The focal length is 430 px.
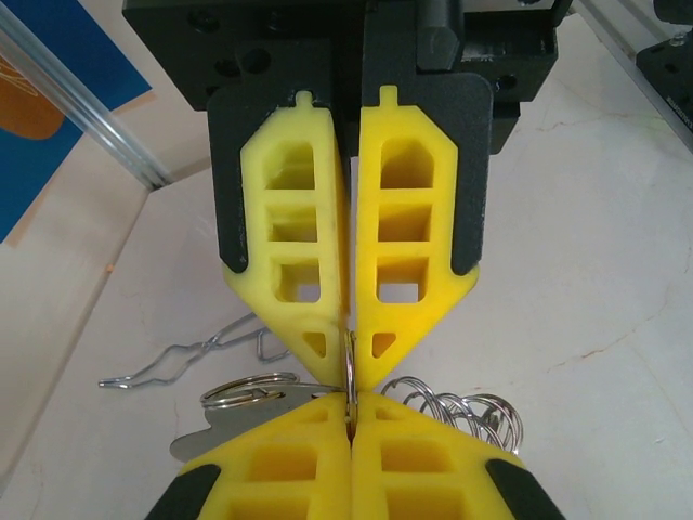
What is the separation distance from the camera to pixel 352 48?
95mm

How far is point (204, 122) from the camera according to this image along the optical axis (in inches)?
28.95

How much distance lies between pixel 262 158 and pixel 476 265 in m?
0.050

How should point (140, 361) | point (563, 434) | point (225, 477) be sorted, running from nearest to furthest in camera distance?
point (225, 477) → point (563, 434) → point (140, 361)

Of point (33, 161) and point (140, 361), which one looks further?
point (33, 161)

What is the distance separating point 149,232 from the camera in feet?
2.181

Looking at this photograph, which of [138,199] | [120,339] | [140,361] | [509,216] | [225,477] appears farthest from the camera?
[138,199]

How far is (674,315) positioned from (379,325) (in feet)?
0.881

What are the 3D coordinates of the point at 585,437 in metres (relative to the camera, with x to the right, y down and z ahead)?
(0.141, 0.105, 0.250)

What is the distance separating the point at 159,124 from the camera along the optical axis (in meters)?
0.740

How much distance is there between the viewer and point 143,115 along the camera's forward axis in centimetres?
72.9

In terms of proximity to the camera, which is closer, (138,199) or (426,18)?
(426,18)

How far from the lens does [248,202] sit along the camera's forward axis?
0.294 ft

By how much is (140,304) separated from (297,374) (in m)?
0.292

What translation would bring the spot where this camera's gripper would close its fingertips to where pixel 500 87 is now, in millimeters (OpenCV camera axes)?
(40, -82, 21)

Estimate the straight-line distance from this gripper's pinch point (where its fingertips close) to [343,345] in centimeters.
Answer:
1.6

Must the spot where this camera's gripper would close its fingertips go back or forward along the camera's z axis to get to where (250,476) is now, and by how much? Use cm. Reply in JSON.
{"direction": "back", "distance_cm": 2.8}

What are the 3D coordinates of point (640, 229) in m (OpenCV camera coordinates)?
(0.217, -0.022, 0.312)

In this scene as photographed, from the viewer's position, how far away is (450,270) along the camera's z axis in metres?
0.088

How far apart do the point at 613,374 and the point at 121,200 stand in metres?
0.760

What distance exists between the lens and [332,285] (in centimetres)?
9.0

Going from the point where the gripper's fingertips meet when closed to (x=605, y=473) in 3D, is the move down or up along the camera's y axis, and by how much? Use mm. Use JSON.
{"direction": "down", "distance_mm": 85}

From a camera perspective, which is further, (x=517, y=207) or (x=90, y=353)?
(x=90, y=353)

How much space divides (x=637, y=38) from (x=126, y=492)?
66.5cm

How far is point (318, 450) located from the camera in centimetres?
7.0

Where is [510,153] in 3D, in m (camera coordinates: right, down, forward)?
(0.161, -0.104, 0.418)

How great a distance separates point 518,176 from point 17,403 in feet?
2.078
